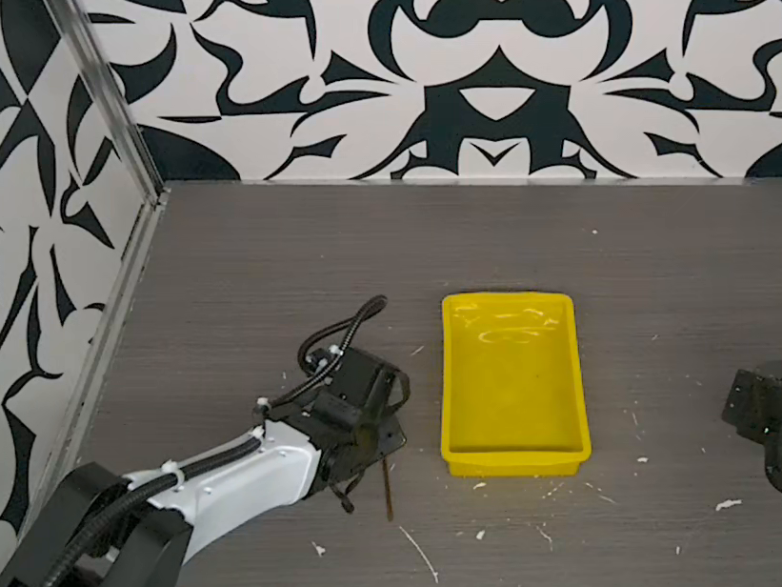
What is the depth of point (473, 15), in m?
1.053
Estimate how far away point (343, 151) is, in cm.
123.6
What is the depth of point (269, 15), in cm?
103.3
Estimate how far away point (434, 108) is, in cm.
116.5
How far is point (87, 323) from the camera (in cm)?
108.5
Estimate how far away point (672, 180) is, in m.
1.276
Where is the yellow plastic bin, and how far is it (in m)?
(513, 398), 0.971 m
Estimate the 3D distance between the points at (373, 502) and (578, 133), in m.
0.678
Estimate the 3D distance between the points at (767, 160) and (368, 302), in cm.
82.0
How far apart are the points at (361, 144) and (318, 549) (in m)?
0.652
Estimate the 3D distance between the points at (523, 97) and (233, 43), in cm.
44.9
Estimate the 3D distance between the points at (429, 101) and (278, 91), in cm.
23.9
